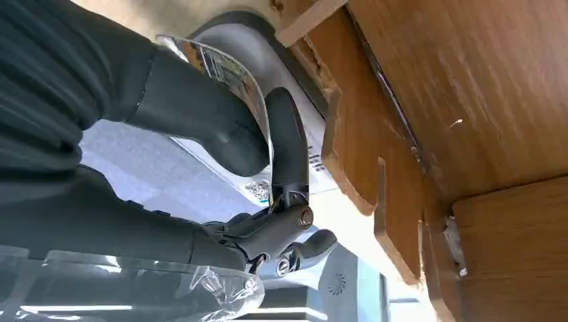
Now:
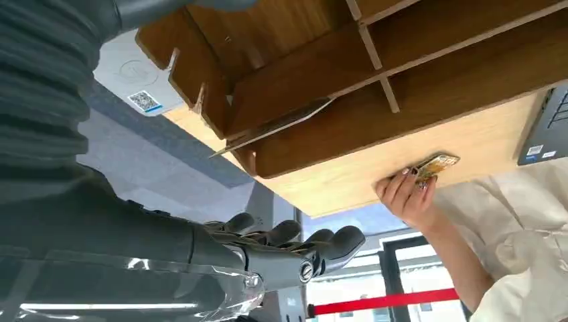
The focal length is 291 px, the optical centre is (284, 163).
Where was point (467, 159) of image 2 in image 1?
out of view
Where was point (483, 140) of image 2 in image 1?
out of view
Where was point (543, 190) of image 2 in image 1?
out of view
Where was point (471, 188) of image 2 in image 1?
out of view
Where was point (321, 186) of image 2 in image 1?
hidden
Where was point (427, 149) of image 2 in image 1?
out of view
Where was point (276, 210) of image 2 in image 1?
[362, 268]
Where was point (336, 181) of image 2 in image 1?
hidden
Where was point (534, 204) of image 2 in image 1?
out of view
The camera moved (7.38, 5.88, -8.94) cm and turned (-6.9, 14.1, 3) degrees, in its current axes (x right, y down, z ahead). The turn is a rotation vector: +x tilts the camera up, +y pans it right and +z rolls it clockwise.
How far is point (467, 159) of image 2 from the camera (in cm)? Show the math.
Match in image 1: out of view, so can't triangulate
Depth: about 46.1 cm
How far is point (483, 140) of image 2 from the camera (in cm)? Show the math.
Match in image 1: out of view, so can't triangulate
Depth: about 41.3 cm
